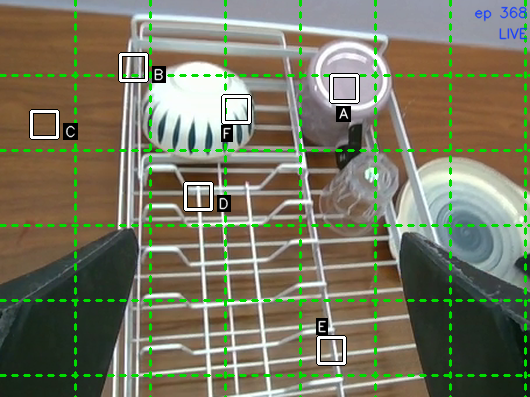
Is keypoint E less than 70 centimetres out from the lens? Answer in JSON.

{"value": true}

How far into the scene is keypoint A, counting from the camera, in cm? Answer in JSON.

{"value_cm": 42}

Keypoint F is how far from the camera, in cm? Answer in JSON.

{"value_cm": 42}

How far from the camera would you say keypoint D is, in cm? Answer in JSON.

{"value_cm": 47}

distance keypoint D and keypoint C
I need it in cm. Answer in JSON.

{"value_cm": 19}

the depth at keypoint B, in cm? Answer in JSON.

{"value_cm": 45}

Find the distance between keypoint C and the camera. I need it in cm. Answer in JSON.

{"value_cm": 49}

